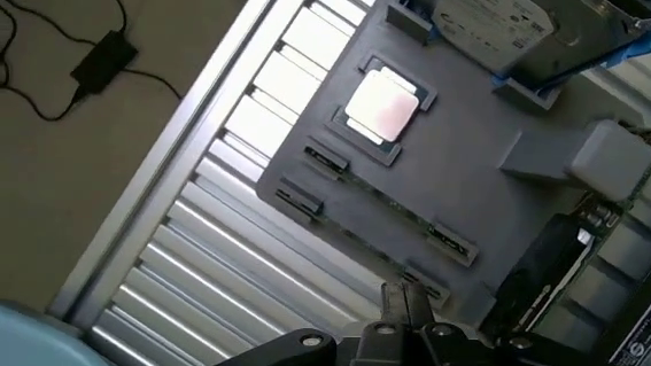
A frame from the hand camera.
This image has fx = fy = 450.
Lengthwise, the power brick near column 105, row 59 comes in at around 17 cm.
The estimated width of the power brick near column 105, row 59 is 9 cm.
